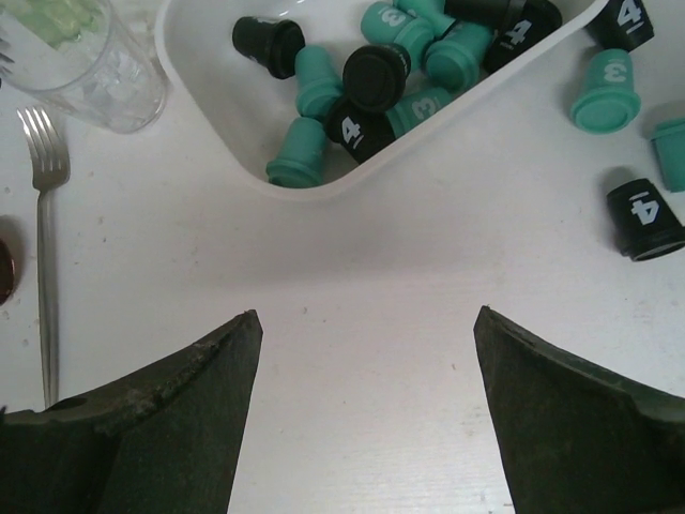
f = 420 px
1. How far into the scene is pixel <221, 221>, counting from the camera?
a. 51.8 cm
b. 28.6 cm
b. 28.6 cm
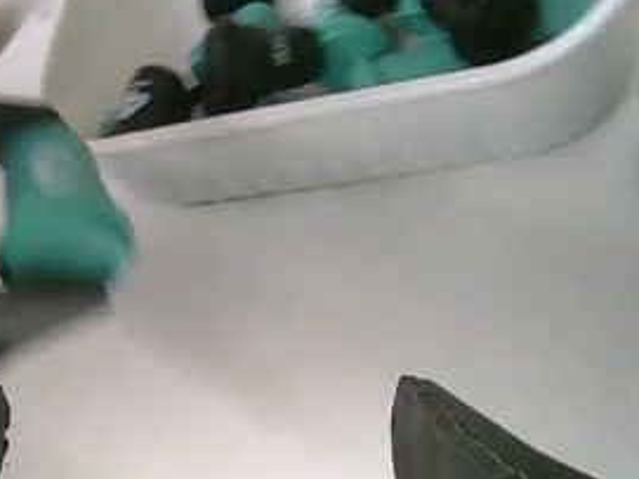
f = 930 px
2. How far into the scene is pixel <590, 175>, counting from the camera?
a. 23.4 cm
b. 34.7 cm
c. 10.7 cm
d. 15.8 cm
b. 34.7 cm
